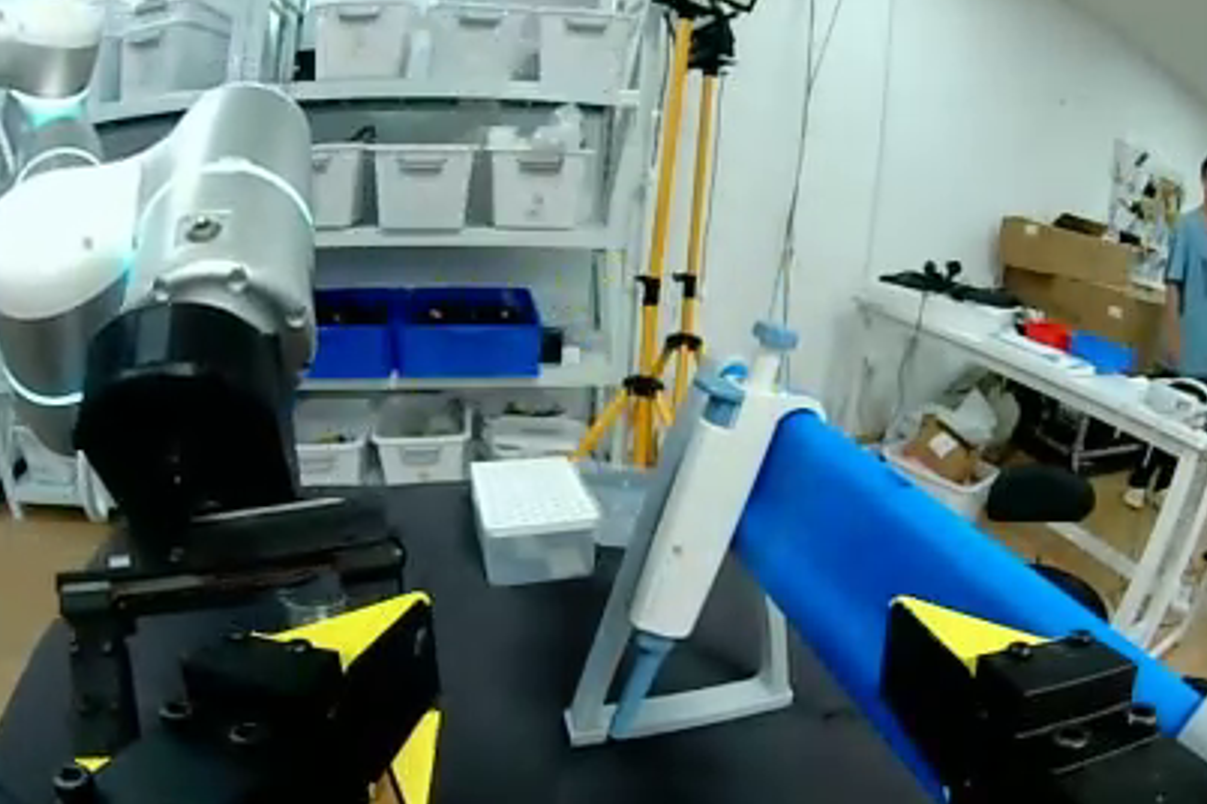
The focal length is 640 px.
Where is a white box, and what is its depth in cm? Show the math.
Location: (535, 508)
Endpoints: (478, 525), (597, 516)
Size in pixels = √((597 - 478)² + (525 - 516)²) = 119 px
True size ≈ 10.6 cm
Distance = focal length × true size / size in pixels = 640 × 10.6 / 119 = 57.0 cm
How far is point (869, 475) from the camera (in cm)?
21.0
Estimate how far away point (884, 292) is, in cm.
230.7
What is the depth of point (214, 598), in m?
0.17
